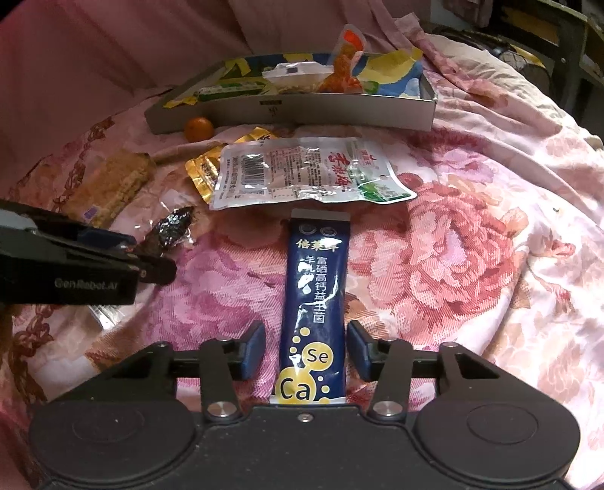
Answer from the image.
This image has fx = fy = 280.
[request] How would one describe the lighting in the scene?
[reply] Soft and fairly dim, with brighter fabric on the right.
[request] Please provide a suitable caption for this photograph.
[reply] A robotic gripper is positioned around a packet on a floral fabric, with assorted packaged items nearby.
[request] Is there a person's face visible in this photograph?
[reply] No, there is no person's face visible.
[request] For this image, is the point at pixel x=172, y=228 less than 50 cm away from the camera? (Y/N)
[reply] Y.
